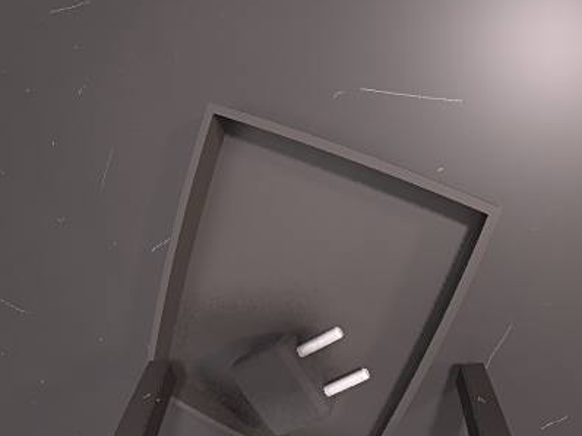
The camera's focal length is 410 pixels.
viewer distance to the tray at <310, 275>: 153 millimeters
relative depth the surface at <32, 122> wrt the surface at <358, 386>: 48 millimeters
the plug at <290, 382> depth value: 142 millimeters
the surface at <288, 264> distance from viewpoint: 155 millimeters
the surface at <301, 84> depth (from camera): 148 millimeters
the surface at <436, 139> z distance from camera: 135 millimeters
